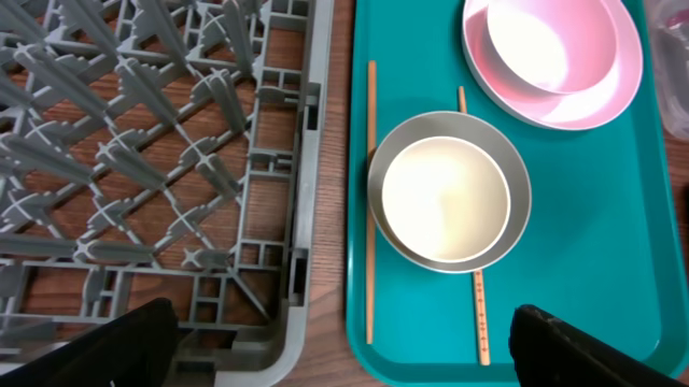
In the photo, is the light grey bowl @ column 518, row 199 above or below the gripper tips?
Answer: Above
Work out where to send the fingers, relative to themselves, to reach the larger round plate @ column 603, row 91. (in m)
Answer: Right: 0.253 m; up: 0.013 m; forward: 0.280 m
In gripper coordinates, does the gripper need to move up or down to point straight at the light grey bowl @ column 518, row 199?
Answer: Down
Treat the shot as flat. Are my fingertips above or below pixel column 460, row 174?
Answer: Below
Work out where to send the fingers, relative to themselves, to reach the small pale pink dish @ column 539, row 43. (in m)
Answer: Right: 0.194 m; up: 0.056 m; forward: 0.308 m
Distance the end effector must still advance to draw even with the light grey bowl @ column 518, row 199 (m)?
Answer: 0.156 m
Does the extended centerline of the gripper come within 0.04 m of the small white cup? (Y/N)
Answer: N
